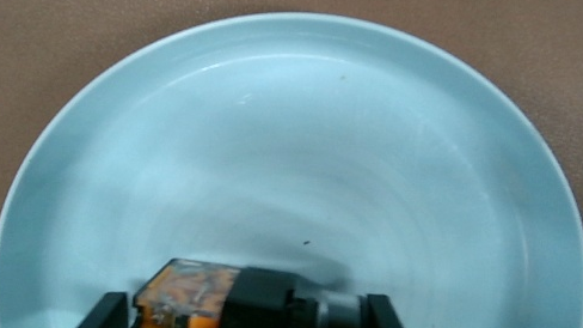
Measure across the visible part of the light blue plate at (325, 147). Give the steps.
Real size ≈ 16.6 cm
Edges: (15, 181), (574, 206)
Size in pixels = √((574 - 15)² + (206 - 181)²) = 560 px
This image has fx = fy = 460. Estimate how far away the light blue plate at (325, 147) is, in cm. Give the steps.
Distance from the camera = focal length · real size / size in pixels = 460 · 16.6 / 560 = 13.6 cm
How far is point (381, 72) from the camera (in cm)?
14.0
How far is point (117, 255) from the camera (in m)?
0.158
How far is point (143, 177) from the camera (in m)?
0.152
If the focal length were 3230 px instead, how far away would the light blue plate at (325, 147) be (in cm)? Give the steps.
Distance from the camera = focal length · real size / size in pixels = 3230 · 16.6 / 560 = 95.7 cm
